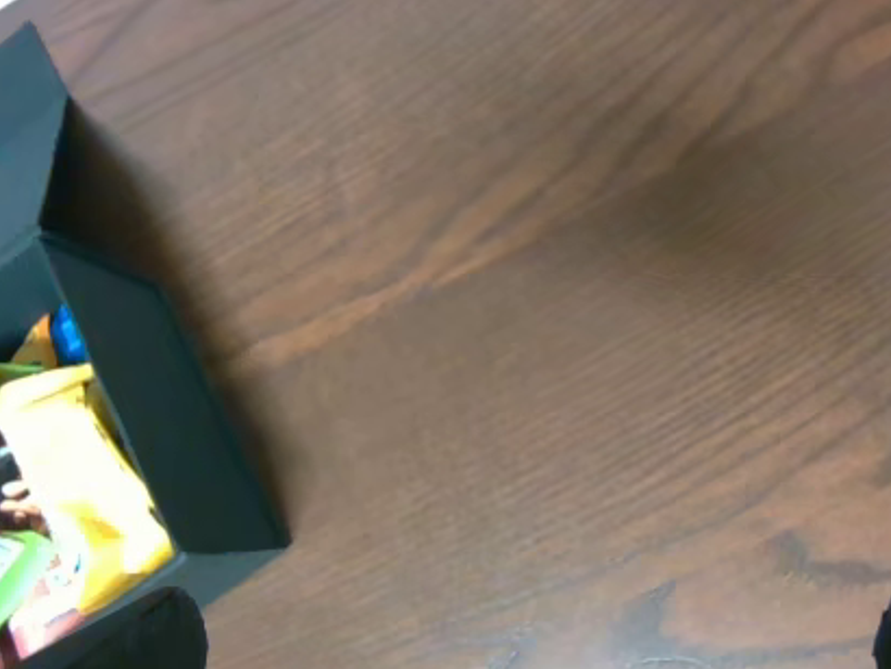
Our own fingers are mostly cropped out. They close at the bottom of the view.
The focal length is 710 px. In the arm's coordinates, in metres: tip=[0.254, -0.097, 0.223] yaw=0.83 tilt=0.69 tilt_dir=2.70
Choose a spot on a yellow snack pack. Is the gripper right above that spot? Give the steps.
Yellow snack pack: at (109, 537)
Where the gripper would land: (654, 575)
Offset right in the picture ≈ -0.230 m
Offset up in the picture ≈ 0.015 m
Picture right, in the arm's axes = (cos(yaw), sin(yaw)) = (cos(0.83), sin(0.83)) = (0.675, 0.738)
Picture up, in the arm's axes = (-sin(yaw), cos(yaw)) = (-0.738, 0.675)
Move = offset right × picture right + offset up × picture up = -0.230 × (0.675, 0.738) + 0.015 × (-0.738, 0.675) = (-0.166, -0.160) m
Target = tip + move = (0.254, -0.097) + (-0.166, -0.160) = (0.088, -0.257) m
Distance to move = √((-0.166)² + (-0.160)²) = 0.231 m
Lined up (within 0.02 m)? 0.231 ≥ 0.02, so no
